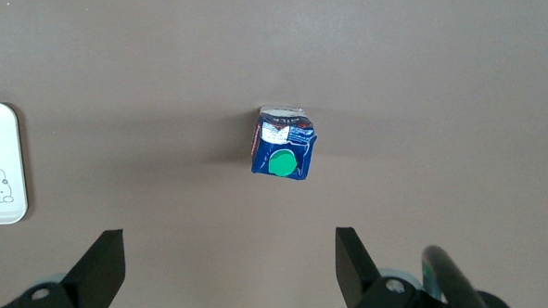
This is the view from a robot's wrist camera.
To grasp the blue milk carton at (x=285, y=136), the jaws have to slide right.
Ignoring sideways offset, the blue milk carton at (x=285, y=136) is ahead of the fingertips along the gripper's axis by 0.263 m.
